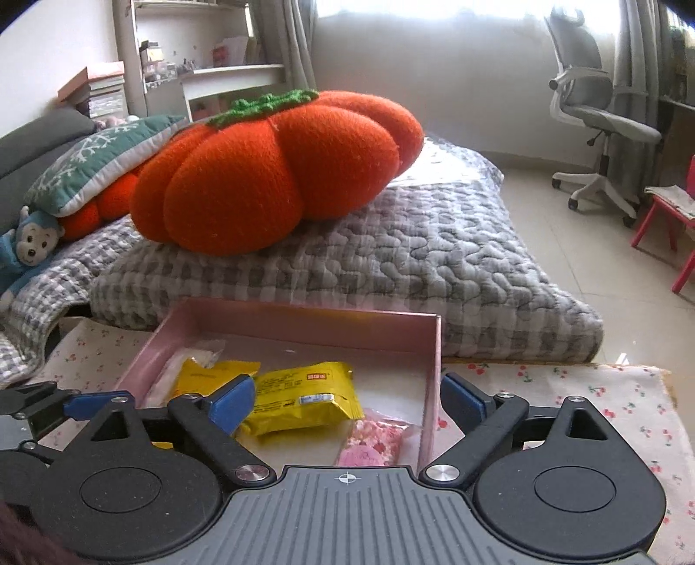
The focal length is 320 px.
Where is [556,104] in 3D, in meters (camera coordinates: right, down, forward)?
(0.979, -0.921, 1.083)

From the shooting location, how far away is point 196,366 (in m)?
0.248

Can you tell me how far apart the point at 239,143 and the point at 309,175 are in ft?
0.241

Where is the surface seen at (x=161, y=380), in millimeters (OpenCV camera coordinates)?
(-172, 74, 256)

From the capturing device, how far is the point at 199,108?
129.8 centimetres

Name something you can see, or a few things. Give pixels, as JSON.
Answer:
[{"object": "cherry-print cloth", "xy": [565, 391]}]

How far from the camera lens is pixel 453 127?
1.728m

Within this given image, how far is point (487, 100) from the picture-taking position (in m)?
1.552

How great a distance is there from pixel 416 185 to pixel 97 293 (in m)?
0.480

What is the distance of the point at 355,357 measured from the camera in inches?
10.95

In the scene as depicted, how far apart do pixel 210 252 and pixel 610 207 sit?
72.44 inches

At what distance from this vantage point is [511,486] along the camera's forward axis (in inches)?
1.91

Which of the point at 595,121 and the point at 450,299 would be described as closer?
the point at 450,299

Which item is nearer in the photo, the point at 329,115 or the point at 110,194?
the point at 329,115

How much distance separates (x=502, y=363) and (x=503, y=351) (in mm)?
11

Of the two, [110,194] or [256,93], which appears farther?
[256,93]

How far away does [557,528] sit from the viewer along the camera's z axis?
35 millimetres

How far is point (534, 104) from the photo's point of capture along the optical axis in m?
1.461
